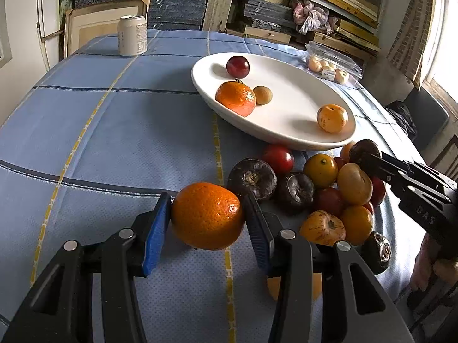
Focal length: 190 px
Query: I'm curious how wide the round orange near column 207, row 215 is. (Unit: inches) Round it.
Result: About 2 in.
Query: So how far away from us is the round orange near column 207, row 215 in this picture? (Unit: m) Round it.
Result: Its depth is about 0.10 m.
